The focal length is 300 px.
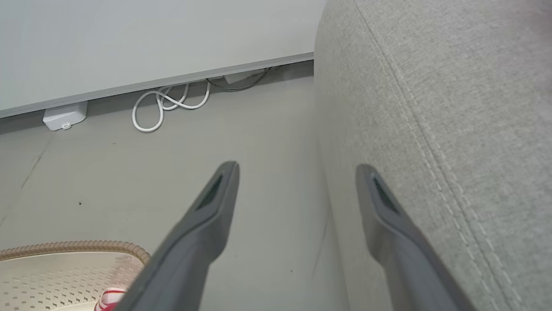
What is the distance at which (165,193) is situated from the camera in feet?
1.925

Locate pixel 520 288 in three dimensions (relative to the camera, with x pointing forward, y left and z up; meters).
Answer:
(0.096, -0.088, -0.048)

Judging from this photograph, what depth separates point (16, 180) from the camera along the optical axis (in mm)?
677

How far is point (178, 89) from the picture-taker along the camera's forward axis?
2.606 ft

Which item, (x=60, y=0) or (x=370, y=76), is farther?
(x=60, y=0)

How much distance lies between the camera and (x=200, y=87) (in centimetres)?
79.2

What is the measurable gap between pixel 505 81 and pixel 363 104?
0.087m

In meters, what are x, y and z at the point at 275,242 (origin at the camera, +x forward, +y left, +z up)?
(0.483, 0.001, -0.141)

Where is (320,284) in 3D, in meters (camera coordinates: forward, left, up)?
(0.427, -0.065, -0.189)

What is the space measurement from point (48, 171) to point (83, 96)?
0.612 ft

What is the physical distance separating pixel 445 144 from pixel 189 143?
0.593 m

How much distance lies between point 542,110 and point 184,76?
2.299ft

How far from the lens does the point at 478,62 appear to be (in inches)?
6.19

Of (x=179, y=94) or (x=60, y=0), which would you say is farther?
(x=179, y=94)

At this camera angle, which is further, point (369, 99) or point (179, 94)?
point (179, 94)

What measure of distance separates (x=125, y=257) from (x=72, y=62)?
52.0 cm

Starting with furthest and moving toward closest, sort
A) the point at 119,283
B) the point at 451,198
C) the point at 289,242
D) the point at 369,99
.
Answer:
1. the point at 289,242
2. the point at 119,283
3. the point at 369,99
4. the point at 451,198

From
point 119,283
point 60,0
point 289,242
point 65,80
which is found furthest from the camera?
point 65,80

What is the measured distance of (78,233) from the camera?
55.6cm

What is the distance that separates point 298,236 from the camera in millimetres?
481

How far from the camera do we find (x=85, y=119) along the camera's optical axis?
0.783 meters

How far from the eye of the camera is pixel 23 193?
2.128 feet

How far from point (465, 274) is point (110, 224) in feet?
1.935
